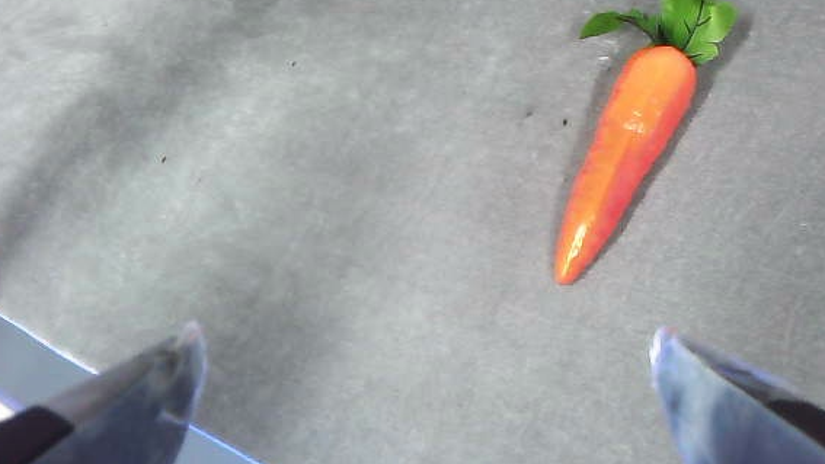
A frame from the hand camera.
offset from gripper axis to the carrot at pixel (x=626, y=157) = Right 0.10 meters / down 0.02 meters.
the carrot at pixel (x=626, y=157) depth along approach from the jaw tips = 0.22 meters.
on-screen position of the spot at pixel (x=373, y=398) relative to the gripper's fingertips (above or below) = Below.
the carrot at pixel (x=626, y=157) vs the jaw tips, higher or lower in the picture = Higher.
